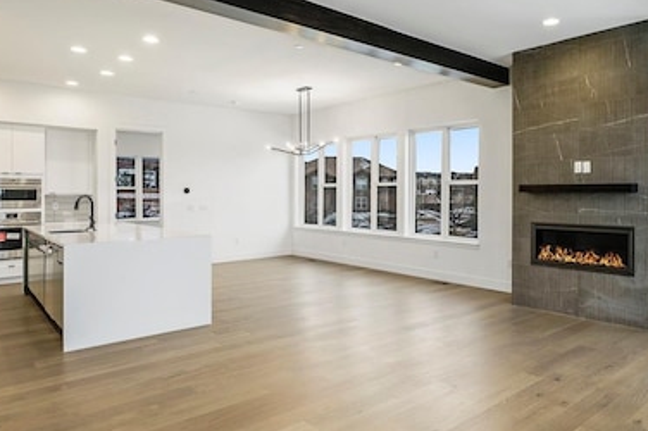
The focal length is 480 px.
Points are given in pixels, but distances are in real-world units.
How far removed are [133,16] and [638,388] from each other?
5147mm

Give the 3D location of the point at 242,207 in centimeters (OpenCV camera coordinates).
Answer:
(-152, -16, 974)

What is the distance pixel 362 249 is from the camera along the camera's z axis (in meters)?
8.53

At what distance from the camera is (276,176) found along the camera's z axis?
10208mm

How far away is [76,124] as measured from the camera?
26.4 feet

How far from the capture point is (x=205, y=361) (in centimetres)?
393

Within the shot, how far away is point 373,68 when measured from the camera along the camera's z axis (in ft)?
20.6

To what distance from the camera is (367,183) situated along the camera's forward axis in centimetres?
864

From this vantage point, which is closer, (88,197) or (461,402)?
(461,402)

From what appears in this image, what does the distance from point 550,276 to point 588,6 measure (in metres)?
2.78

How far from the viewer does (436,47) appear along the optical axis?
517 centimetres

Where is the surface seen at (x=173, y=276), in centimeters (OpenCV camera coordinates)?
(-137, 57, 477)

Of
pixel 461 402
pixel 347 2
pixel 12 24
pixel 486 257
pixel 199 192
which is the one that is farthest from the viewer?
pixel 199 192

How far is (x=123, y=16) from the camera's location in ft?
15.4

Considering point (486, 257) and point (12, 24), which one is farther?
point (486, 257)

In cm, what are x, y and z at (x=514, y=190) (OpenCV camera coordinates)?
(228, -30, 545)

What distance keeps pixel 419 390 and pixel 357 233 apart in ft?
18.1

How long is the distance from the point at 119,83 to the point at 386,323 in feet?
17.9

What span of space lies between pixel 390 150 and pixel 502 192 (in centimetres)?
248

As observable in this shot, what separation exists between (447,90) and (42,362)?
5744mm

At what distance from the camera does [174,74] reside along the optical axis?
6901 mm

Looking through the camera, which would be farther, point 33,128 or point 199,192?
point 199,192

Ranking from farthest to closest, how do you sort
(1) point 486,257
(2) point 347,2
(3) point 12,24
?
1. (1) point 486,257
2. (3) point 12,24
3. (2) point 347,2
